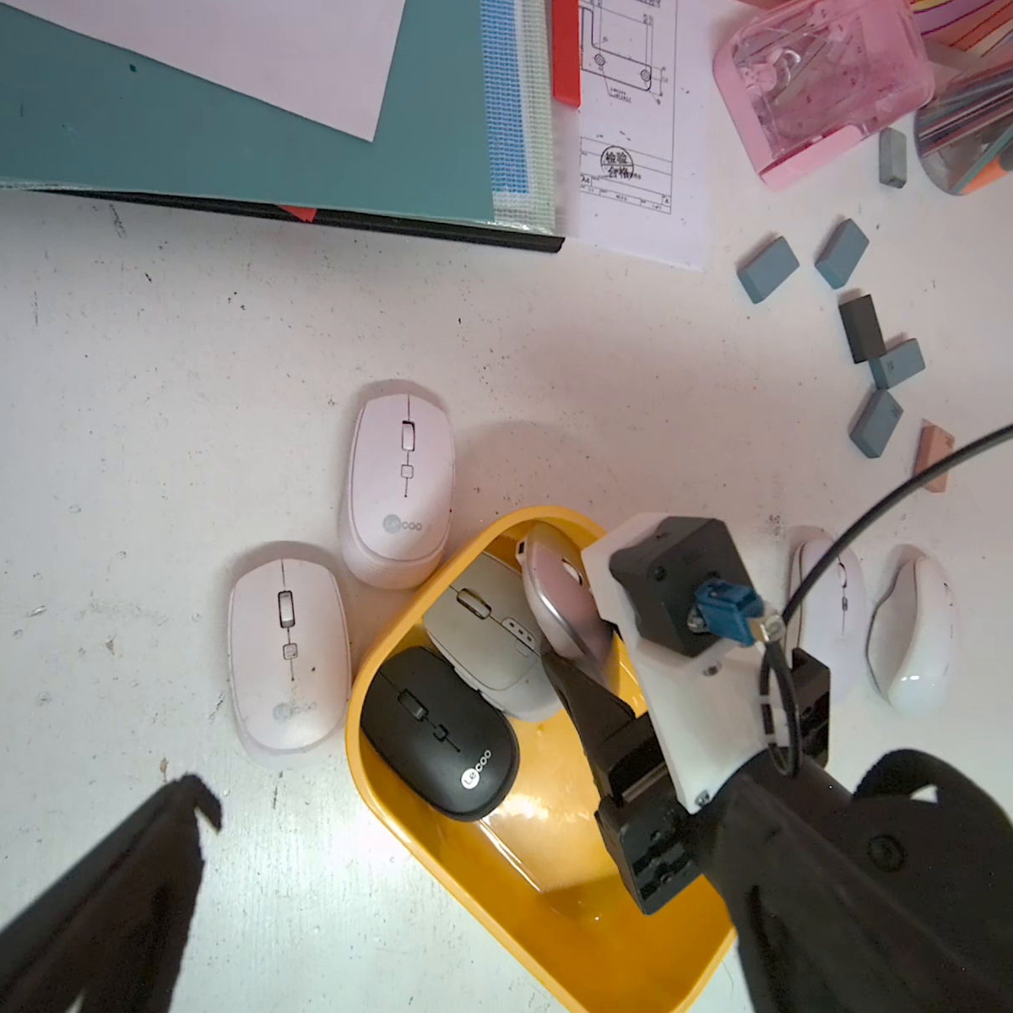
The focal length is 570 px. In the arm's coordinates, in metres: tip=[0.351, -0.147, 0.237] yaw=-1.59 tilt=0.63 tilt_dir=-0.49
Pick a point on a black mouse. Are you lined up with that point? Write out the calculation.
Black mouse: at (436, 733)
Where the gripper would land if lowered straight down: (332, 641)
Offset right in the picture ≈ 0.054 m
Offset up in the picture ≈ -0.047 m
Picture right, in the arm's axes = (cos(yaw), sin(yaw)) = (cos(-1.59), sin(-1.59)) = (-0.019, -1.000)
Picture up, in the arm's axes = (-sin(yaw), cos(yaw)) = (1.000, -0.019)
Move = offset right * picture right + offset up * picture up = 0.054 * (-0.019, -1.000) + (-0.047) * (1.000, -0.019) = (-0.048, -0.053) m
Target = tip + move = (0.351, -0.147) + (-0.048, -0.053) = (0.303, -0.200) m
Distance to move = sqrt((-0.048)^2 + (-0.053)^2) = 0.072 m
Lined up (within 0.02 m)? 0.072 >= 0.02, so no
